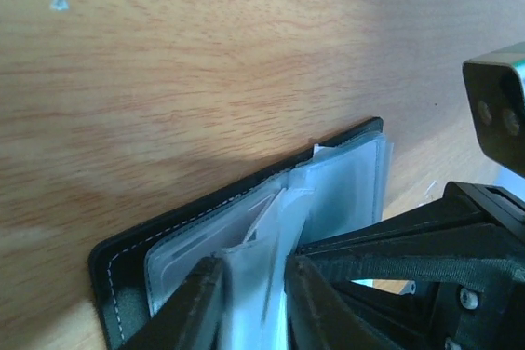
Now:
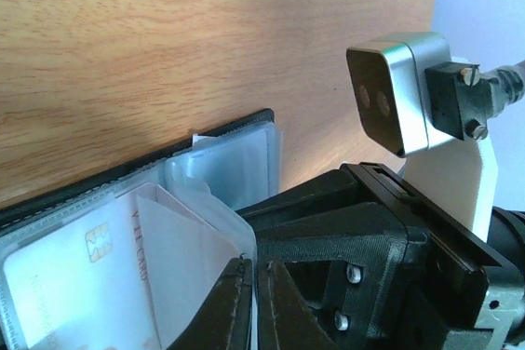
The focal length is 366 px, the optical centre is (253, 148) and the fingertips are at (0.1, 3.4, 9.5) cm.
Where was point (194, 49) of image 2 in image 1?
[324, 57]
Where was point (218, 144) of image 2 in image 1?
[334, 156]
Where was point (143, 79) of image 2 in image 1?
[281, 84]
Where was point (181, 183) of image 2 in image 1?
[301, 196]
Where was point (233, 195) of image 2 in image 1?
[344, 208]
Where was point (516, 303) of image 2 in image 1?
out of view
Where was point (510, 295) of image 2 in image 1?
out of view
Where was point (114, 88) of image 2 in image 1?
[256, 92]
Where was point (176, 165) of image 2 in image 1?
[298, 177]
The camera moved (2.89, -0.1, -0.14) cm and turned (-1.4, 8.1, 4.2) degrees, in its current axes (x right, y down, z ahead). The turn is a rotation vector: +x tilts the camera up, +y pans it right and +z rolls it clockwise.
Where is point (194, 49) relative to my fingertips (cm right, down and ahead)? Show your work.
Same point in image 1: (324, 57)
Lens distortion: small
With the camera's turn undone = (324, 57) rotated by (1.4, -8.1, -4.2) degrees = (265, 46)
Disparity in x = 265 - 194 = 71 px
Pixels from centre = 265 - 253 = 12 px
Depth = (focal length * move right - pixels from centre * move ahead) / disparity = (366 * 2.89 - 12 * (-0.14)) / 71 = (1057.74 - (-1.68)) / 71 = 1059.42 / 71 = 14.9 cm
Right of the camera = (x - centre x) * depth / focal length = (194 - 253) * 14.9 / 366 = -2.4 cm
Down from the camera = (y - centre y) * depth / focal length = (49 - 148) * 14.9 / 366 = -4.0 cm
Offset = (right, down, depth) - fingertips = (-2.4, -4.0, 14.9) - (0.1, 3.4, 9.5) = (-2.5, -7.4, 5.4) cm
Is that point where the fingertips would close? no
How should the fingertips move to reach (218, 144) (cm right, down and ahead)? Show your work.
Same point in image 1: (334, 156)
Lens distortion: small
With the camera's turn undone = (334, 156) rotated by (1.4, -8.1, -4.2) degrees = (281, 143)
Disparity in x = 281 - 218 = 63 px
Pixels from centre = 281 - 253 = 28 px
Depth = (focal length * move right - pixels from centre * move ahead) / disparity = (366 * 2.89 - 28 * (-0.14)) / 63 = (1057.74 - (-3.92)) / 63 = 1061.66 / 63 = 16.9 cm
Right of the camera = (x - centre x) * depth / focal length = (218 - 253) * 16.9 / 366 = -1.6 cm
Down from the camera = (y - centre y) * depth / focal length = (144 - 148) * 16.9 / 366 = -0.2 cm
Offset = (right, down, depth) - fingertips = (-1.6, -0.2, 16.9) - (0.1, 3.4, 9.5) = (-1.7, -3.6, 7.4) cm
Is that point where the fingertips would close? no
